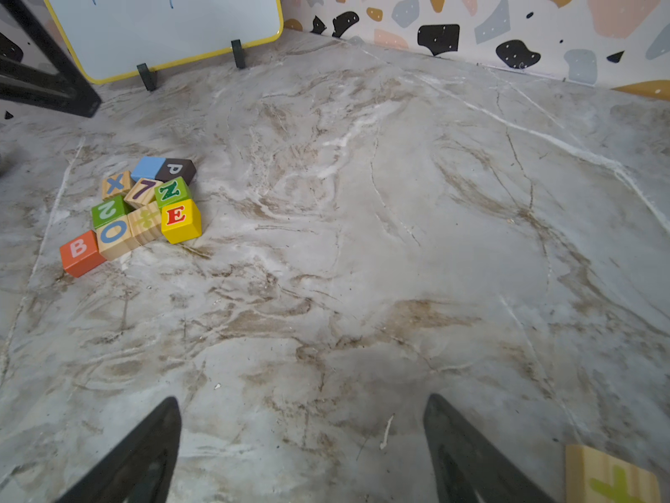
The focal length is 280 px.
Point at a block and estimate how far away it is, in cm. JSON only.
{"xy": [81, 257], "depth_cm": 24.3}
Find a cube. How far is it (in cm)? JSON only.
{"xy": [181, 227], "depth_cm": 24.4}
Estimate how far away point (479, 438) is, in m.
0.073
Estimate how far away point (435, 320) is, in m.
0.194
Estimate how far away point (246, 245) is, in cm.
24.6
